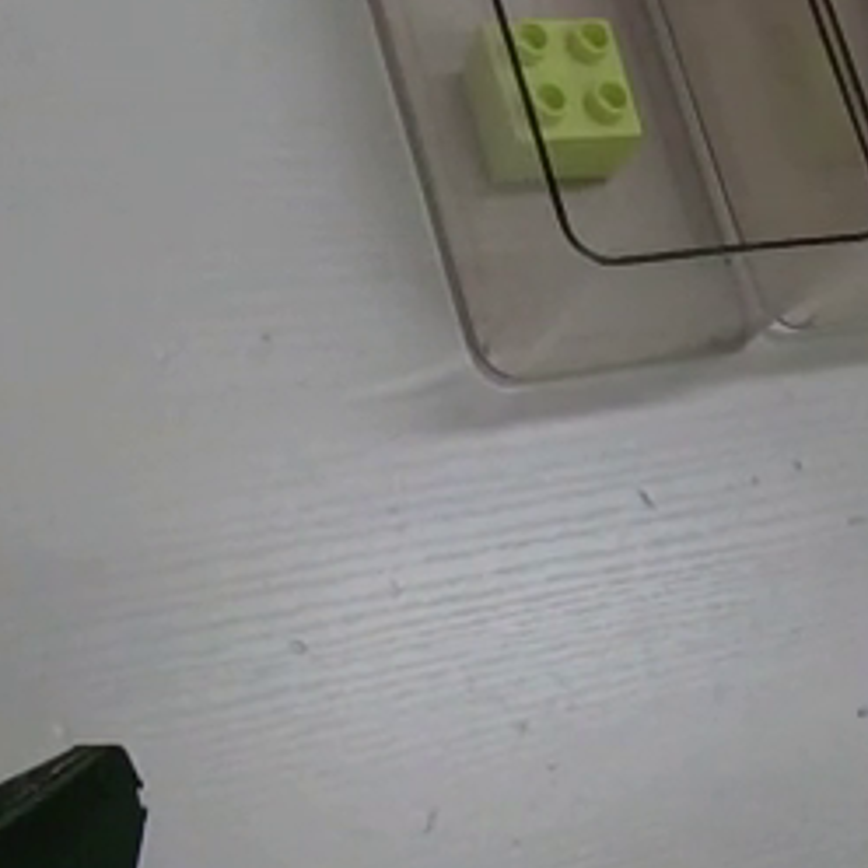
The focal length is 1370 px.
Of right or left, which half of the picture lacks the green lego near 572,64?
left
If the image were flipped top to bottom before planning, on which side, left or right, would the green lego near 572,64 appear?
right
